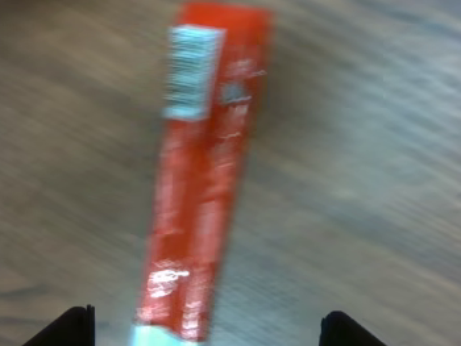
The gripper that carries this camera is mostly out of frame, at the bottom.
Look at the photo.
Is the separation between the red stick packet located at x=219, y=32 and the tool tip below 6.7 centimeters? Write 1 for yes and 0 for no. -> 0
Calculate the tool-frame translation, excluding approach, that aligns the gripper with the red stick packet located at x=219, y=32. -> right by 0.3 centimeters and up by 5.4 centimeters
